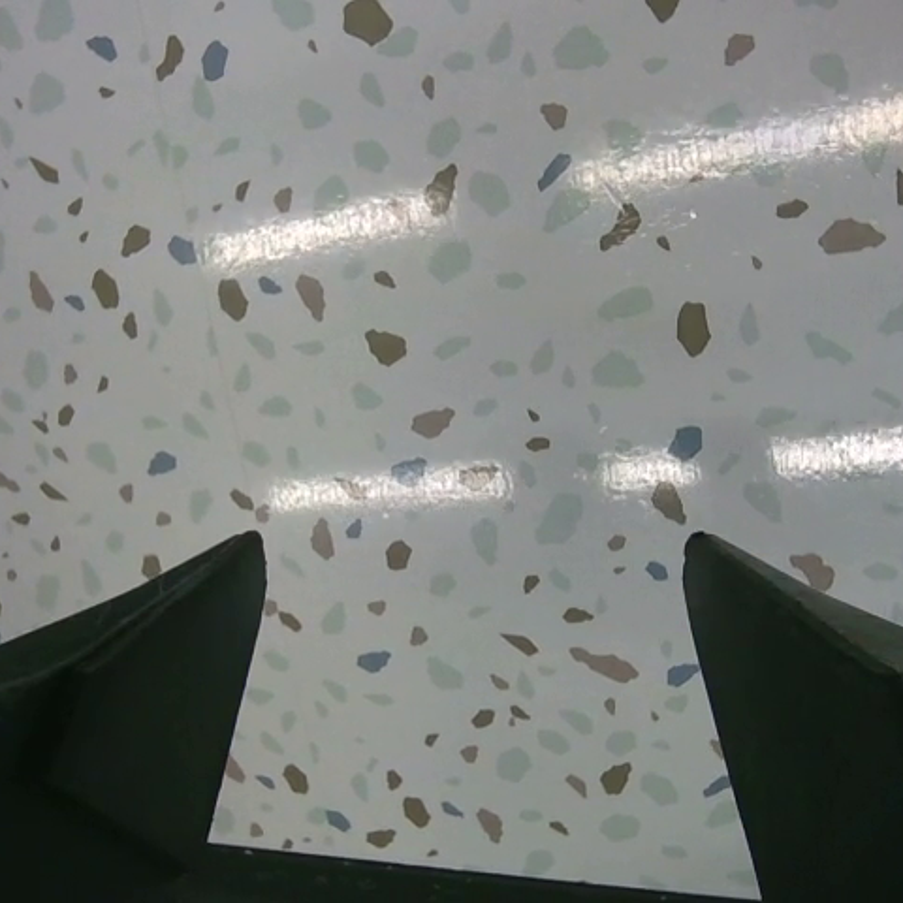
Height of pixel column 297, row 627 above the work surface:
0.0cm.
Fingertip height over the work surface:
16.7cm.
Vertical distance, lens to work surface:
29.9cm.
